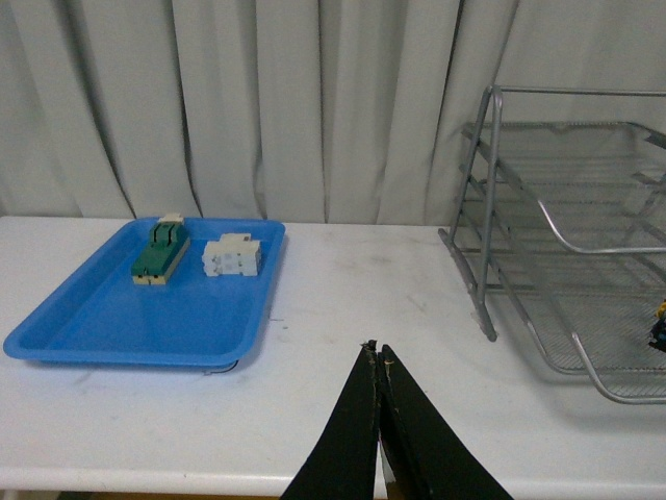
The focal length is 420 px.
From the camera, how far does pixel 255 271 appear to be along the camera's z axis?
58.7 cm

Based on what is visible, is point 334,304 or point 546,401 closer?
point 546,401

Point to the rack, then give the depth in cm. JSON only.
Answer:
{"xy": [486, 317], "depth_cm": 51.0}

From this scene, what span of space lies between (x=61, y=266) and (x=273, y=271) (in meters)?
0.329

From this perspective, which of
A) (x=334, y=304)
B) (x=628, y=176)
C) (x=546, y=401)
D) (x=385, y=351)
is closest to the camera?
(x=385, y=351)

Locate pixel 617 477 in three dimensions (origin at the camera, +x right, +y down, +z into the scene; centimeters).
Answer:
(24.3, 18.9, 35.1)

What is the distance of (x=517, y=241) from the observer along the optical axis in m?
0.442

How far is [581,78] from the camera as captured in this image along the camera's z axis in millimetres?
588

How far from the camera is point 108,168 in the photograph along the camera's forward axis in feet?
2.200

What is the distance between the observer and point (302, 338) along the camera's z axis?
487 millimetres

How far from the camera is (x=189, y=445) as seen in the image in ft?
1.198

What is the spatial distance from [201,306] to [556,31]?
59.4cm

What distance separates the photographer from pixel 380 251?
662mm

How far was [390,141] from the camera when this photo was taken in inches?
24.89

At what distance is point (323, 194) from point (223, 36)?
271mm

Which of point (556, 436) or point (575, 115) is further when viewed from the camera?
point (575, 115)

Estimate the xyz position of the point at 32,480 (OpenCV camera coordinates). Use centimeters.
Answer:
(-25.0, 18.7, 34.3)

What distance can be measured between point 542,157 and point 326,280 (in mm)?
392
